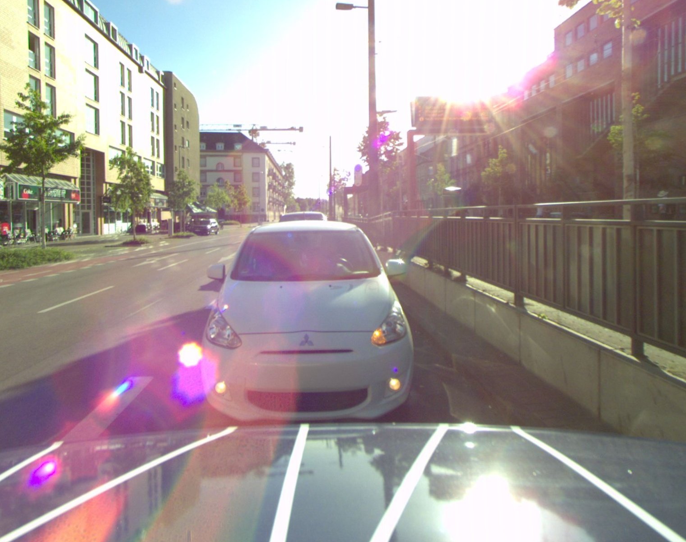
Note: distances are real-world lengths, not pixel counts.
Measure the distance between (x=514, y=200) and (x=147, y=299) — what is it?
54.0 metres

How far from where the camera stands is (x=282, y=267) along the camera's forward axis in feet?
16.0

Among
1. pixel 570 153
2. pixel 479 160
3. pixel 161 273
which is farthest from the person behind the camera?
pixel 479 160

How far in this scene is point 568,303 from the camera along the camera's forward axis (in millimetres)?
3333

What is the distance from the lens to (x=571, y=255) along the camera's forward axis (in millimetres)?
3272

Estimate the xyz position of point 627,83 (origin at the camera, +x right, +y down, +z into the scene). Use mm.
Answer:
(2716, -1826, 4047)

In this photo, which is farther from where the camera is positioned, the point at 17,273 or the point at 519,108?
the point at 519,108

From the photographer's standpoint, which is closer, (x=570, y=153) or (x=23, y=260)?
(x=23, y=260)

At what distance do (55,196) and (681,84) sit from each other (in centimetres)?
4698

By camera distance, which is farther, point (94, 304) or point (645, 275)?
point (94, 304)

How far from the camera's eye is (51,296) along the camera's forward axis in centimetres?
904

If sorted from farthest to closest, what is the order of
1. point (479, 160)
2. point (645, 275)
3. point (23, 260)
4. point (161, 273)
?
point (479, 160) > point (23, 260) > point (161, 273) > point (645, 275)

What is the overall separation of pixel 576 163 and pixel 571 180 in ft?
23.0

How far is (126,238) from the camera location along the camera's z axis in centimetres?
3086

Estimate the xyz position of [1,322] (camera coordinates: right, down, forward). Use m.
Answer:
(-5.94, 0.90, 6.75)

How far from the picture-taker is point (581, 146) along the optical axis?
144 ft

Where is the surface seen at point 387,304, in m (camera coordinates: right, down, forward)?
(0.35, 0.27, 3.69)

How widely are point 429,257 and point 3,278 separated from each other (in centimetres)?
1356

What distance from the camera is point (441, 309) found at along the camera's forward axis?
236 inches

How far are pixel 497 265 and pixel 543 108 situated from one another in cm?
5111

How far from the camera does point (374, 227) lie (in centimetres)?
1250

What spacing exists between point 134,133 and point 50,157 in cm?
2558

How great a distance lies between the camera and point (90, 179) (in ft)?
109
